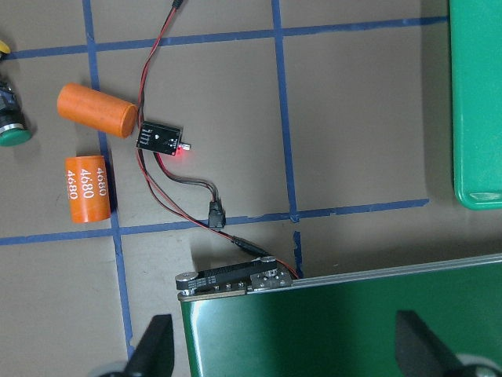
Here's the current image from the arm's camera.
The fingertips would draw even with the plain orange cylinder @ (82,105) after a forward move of 0.279 meters.
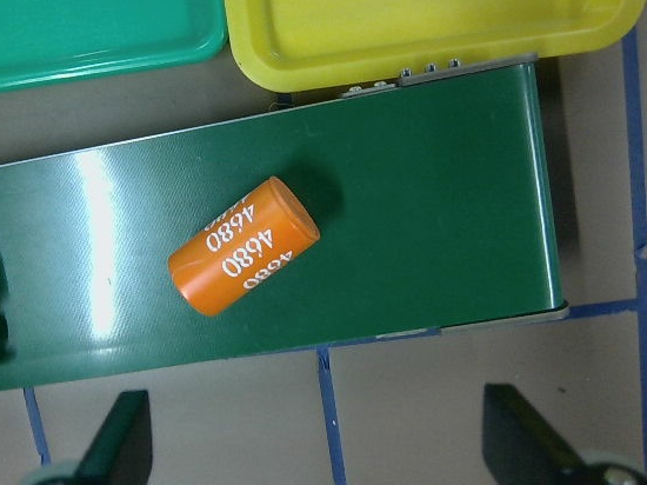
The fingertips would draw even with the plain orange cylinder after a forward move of 0.145 meters.
